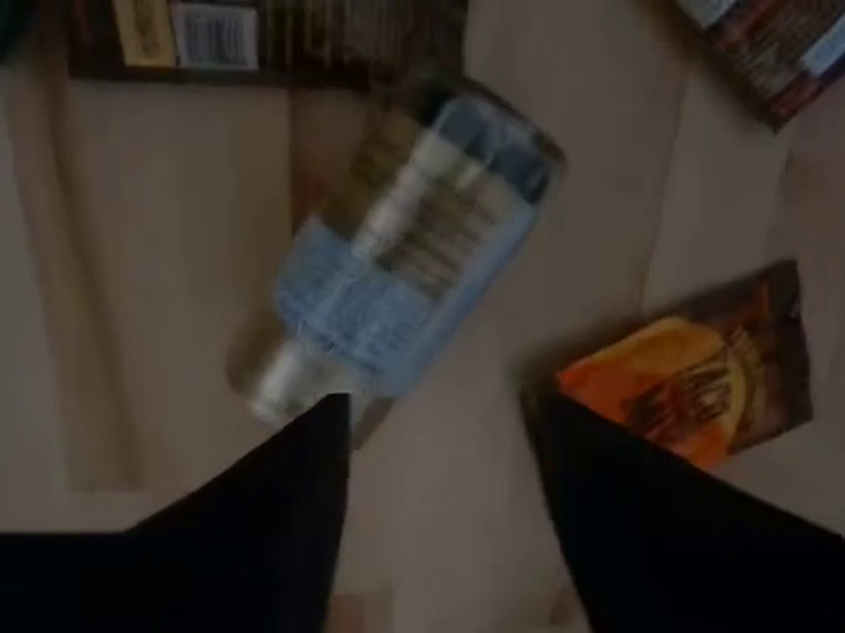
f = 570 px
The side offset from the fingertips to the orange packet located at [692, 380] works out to 111 mm to the right.
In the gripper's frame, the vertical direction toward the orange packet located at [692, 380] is down.
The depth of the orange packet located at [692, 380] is 232 mm.
